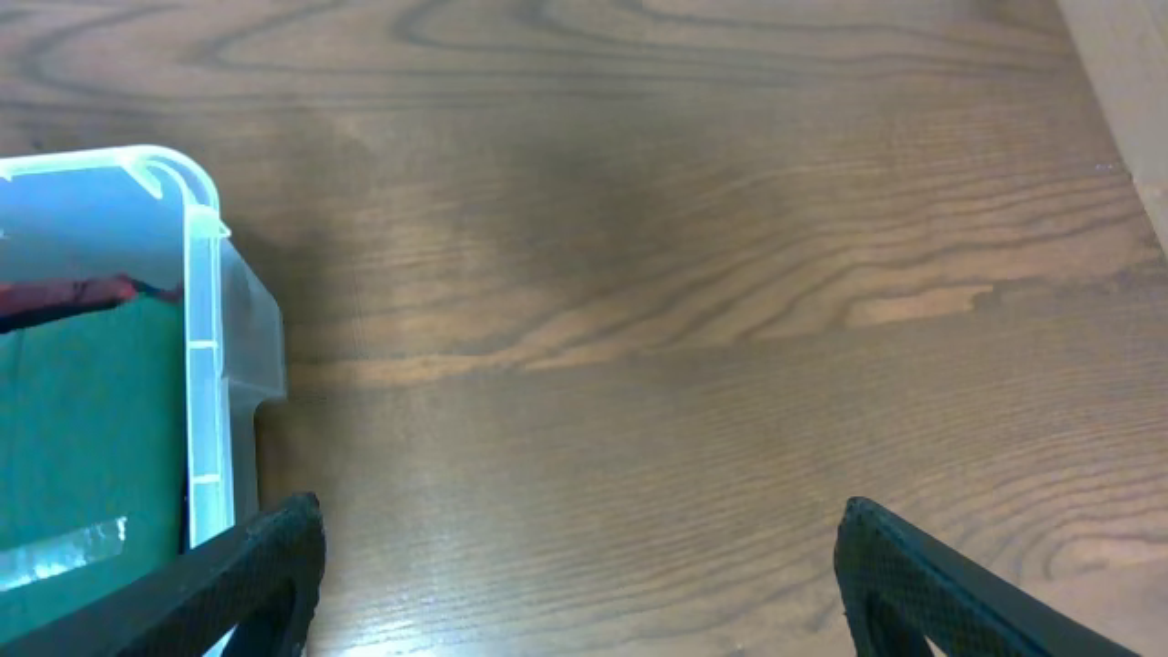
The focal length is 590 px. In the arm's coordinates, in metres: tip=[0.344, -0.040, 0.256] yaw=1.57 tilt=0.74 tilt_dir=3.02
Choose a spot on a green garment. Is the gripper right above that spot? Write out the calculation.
Green garment: pixel (92, 365)
Going straight down, the gripper lands at: (530, 522)
Offset right in the image: about -0.173 m
Offset up in the image: about 0.057 m
Image right, in the arm's axes = (cos(yaw), sin(yaw)) = (cos(1.57), sin(1.57)) = (0.001, 1.000)
Image up, in the arm's axes = (-sin(yaw), cos(yaw)) = (-1.000, 0.001)
Move = offset right * image right + offset up * image up = -0.173 * (0.001, 1.000) + 0.057 * (-1.000, 0.001) = (-0.057, -0.173) m
New position = tip + move = (0.344, -0.040) + (-0.057, -0.173) = (0.287, -0.213) m
Distance to move = sqrt((-0.057)^2 + (-0.173)^2) = 0.182 m
Lined up (within 0.02 m)? 0.182 >= 0.02, so no
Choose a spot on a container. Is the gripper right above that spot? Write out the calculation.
Container: pixel (112, 208)
Going straight down, the gripper lands at: (530, 522)
Offset right in the image: about -0.193 m
Offset up in the image: about 0.132 m
Image right, in the arm's axes = (cos(yaw), sin(yaw)) = (cos(1.57), sin(1.57)) = (0.001, 1.000)
Image up, in the arm's axes = (-sin(yaw), cos(yaw)) = (-1.000, 0.001)
Move = offset right * image right + offset up * image up = -0.193 * (0.001, 1.000) + 0.132 * (-1.000, 0.001) = (-0.132, -0.193) m
New position = tip + move = (0.344, -0.040) + (-0.132, -0.193) = (0.212, -0.233) m
Distance to move = sqrt((-0.132)^2 + (-0.193)^2) = 0.234 m
Lined up (within 0.02 m)? 0.234 >= 0.02, so no
